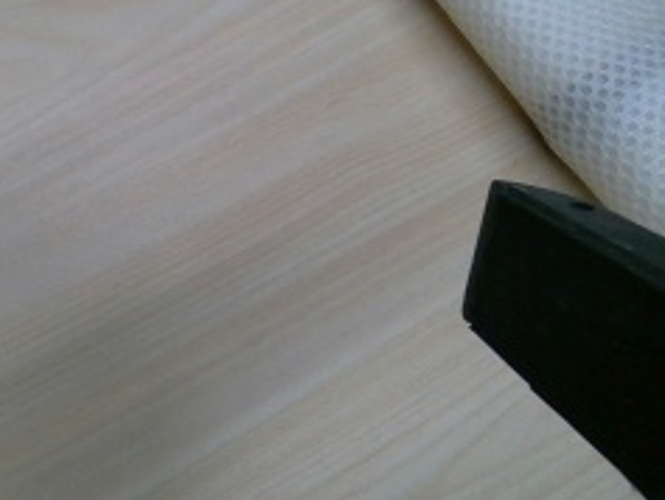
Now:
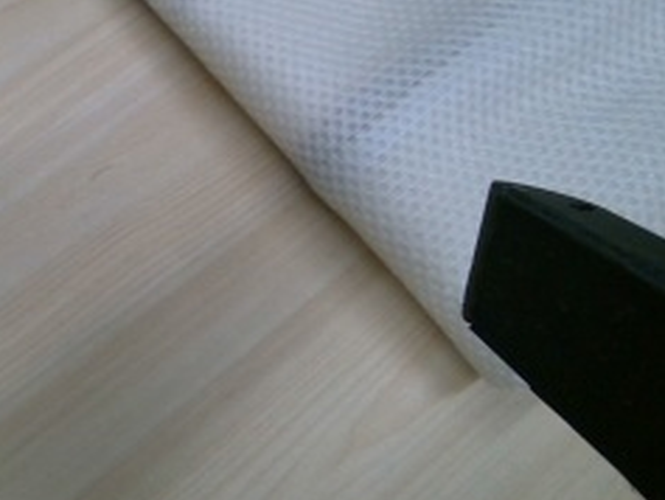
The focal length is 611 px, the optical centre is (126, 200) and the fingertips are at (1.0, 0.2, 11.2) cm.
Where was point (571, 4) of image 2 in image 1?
out of view
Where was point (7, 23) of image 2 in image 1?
out of view
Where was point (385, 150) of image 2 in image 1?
[637, 119]
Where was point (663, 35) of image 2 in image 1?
out of view
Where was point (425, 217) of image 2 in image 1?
out of view
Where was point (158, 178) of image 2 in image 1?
[393, 115]
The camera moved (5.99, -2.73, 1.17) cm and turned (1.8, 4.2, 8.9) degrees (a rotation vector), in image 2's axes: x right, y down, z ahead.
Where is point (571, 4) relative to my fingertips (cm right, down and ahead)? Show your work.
Match in image 1: out of view, so can't triangulate
Estimated depth ≈ 19.7 cm
Right of the camera ≈ 14.5 cm
Down from the camera ≈ -6.4 cm
From the fingertips = (right, down, depth) - fingertips = (14.5, -6.4, 19.7) - (1.0, 0.2, 11.2) = (13.5, -6.6, 8.5) cm
Between the fingers? no
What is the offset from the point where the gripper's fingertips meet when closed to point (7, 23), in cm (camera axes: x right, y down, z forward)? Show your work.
Match in image 1: out of view, so can't triangulate
Estimated depth ≈ 21.9 cm
Right of the camera = (x - centre x) × depth / focal length = (7 - 126) × 21.9 / 611 = -4.3 cm
Down from the camera = (y - centre y) × depth / focal length = (23 - 200) × 21.9 / 611 = -6.3 cm
From the fingertips = (right, down, depth) - fingertips = (-4.3, -6.3, 21.9) - (1.0, 0.2, 11.2) = (-5.3, -6.5, 10.7) cm
Between the fingers? no
